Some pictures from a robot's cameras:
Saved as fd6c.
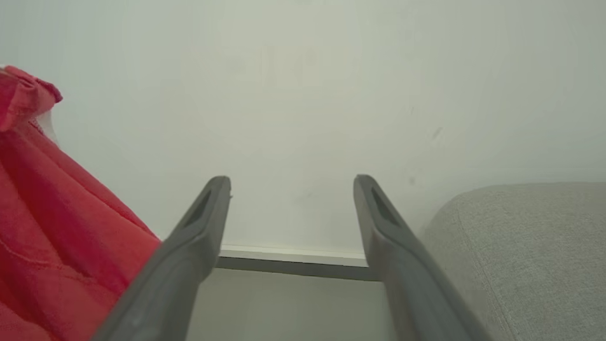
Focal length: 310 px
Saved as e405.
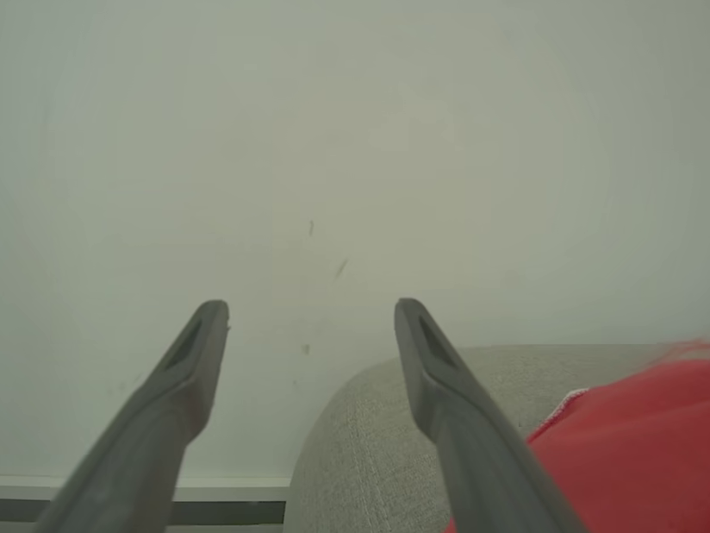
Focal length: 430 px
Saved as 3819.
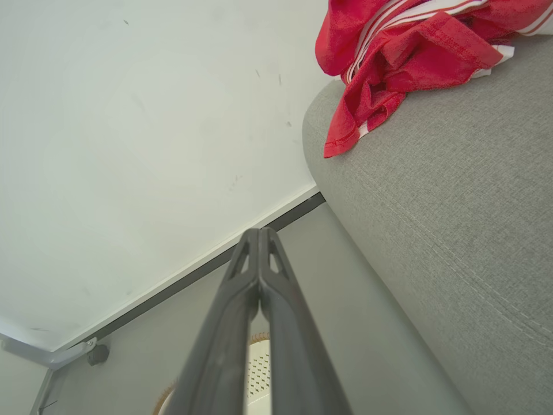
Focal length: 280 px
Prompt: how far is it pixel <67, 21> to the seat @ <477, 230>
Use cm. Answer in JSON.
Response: {"answer_cm": 67.5}

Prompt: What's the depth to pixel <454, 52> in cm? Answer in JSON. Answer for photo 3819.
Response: {"answer_cm": 24.1}

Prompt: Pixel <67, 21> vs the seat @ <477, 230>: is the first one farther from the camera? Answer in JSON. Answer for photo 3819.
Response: {"answer": true}

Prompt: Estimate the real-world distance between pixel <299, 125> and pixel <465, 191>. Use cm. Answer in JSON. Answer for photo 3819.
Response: {"answer_cm": 48.7}

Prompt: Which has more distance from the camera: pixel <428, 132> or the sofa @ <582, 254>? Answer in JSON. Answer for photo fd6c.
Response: {"answer": "pixel <428, 132>"}

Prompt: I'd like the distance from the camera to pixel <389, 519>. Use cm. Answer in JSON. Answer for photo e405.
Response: {"answer_cm": 15.6}

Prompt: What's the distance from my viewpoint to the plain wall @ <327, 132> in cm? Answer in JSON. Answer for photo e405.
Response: {"answer_cm": 38.0}

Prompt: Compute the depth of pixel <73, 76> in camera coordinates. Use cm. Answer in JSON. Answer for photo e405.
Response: {"answer_cm": 34.1}

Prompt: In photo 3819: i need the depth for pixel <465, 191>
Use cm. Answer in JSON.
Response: {"answer_cm": 21.4}

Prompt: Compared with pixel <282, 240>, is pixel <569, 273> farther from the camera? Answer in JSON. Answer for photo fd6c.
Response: {"answer": false}

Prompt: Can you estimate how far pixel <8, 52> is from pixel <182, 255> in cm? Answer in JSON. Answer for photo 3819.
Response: {"answer_cm": 55.8}

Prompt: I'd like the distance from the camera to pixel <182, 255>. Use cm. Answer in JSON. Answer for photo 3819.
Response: {"answer_cm": 79.3}

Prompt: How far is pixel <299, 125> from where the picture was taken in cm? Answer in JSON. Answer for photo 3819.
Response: {"answer_cm": 65.9}

